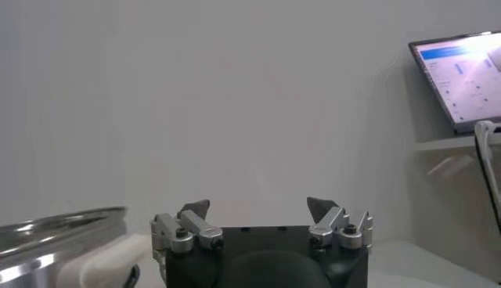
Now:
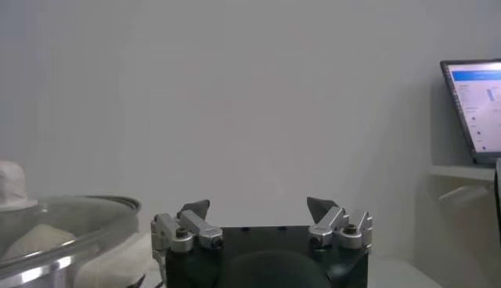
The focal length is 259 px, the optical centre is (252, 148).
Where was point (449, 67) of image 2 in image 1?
[417, 48]
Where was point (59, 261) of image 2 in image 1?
[39, 259]
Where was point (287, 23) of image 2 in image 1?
[258, 25]
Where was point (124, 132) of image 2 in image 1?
[108, 149]
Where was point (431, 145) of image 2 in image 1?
[413, 123]
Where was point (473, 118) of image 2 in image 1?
[447, 92]
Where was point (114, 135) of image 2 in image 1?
[99, 154]
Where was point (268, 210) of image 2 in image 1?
[263, 208]
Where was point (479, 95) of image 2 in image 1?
[449, 70]
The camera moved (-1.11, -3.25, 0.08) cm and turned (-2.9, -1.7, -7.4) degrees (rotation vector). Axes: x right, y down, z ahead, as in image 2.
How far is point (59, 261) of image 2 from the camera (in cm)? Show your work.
Same point in image 1: (39, 259)
Lens distortion: small
With the camera's turn undone = (39, 259) rotated by (2.9, 1.7, 7.4) degrees = (44, 215)
Disparity in y = 215 - 261 = -46 px
Pixels from centre = 215 - 148 = 67 px
Depth = (focal length * move down - pixels from centre * move ahead) / disparity = (259 * (-3.25) - 67 * 0.08) / (-46) = (-841.75 - 5.36) / (-46) = -847.11 / (-46) = 18.4 cm
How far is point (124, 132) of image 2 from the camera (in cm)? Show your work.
Same point in image 1: (108, 149)
Lens distortion: small
With the camera's turn undone = (108, 149) rotated by (2.9, 1.7, 7.4) degrees = (119, 118)
Disparity in y = 118 - 132 = -14 px
Pixels from centre = 118 - 148 = -30 px
Depth = (focal length * move down - pixels from centre * move ahead) / disparity = (259 * (-3.25) - (-30) * 0.08) / (-14) = (-841.75 - (-2.4)) / (-14) = -839.35 / (-14) = 60.0 cm
